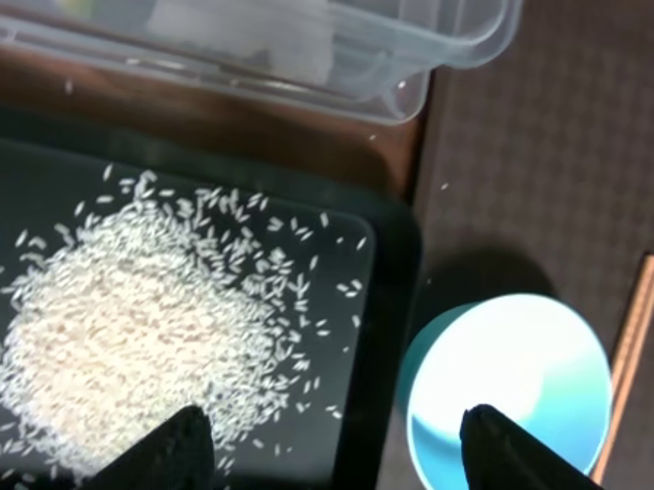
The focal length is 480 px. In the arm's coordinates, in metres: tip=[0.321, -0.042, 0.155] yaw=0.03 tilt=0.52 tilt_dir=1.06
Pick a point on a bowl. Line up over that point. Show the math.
Bowl: at (513, 352)
Where the gripper would land: (246, 321)
Error right in the image ≈ 0.155 m
Error up in the image ≈ -0.021 m
Image right, in the arm's axes = (cos(yaw), sin(yaw)) = (cos(0.03), sin(0.03)) = (1.000, 0.030)
Image up, in the arm's axes = (-sin(yaw), cos(yaw)) = (-0.030, 1.000)
Move = error right × image right + error up × image up = 0.155 × (1.000, 0.030) + (-0.021) × (-0.030, 1.000) = (0.156, -0.016) m
Target = tip + move = (0.321, -0.042) + (0.156, -0.016) = (0.477, -0.058) m
Distance to move = √(0.156² + (-0.016)²) = 0.157 m
Lined up before moving (within 0.02 m)? 0.157 ≥ 0.02, so no
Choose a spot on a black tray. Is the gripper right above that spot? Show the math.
Black tray: at (13, 180)
Where the gripper would land: (246, 321)
Error right in the image ≈ -0.108 m
Error up in the image ≈ 0.069 m
Image right, in the arm's axes = (cos(yaw), sin(yaw)) = (cos(0.03), sin(0.03)) = (1.000, 0.030)
Image up, in the arm's axes = (-sin(yaw), cos(yaw)) = (-0.030, 1.000)
Move = error right × image right + error up × image up = -0.108 × (1.000, 0.030) + 0.069 × (-0.030, 1.000) = (-0.110, 0.066) m
Target = tip + move = (0.321, -0.042) + (-0.110, 0.066) = (0.211, 0.024) m
Distance to move = √((-0.110)² + 0.066²) = 0.128 m
Lined up (within 0.02 m)? 0.128 ≥ 0.02, so no
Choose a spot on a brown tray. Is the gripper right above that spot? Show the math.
Brown tray: at (610, 140)
Where the gripper would land: (246, 321)
Error right in the image ≈ 0.233 m
Error up in the image ≈ 0.112 m
Image right, in the arm's axes = (cos(yaw), sin(yaw)) = (cos(0.03), sin(0.03)) = (1.000, 0.030)
Image up, in the arm's axes = (-sin(yaw), cos(yaw)) = (-0.030, 1.000)
Move = error right × image right + error up × image up = 0.233 × (1.000, 0.030) + 0.112 × (-0.030, 1.000) = (0.230, 0.119) m
Target = tip + move = (0.321, -0.042) + (0.230, 0.119) = (0.551, 0.077) m
Distance to move = √(0.230² + 0.119²) = 0.259 m
Lined up (within 0.02 m)? 0.259 ≥ 0.02, so no
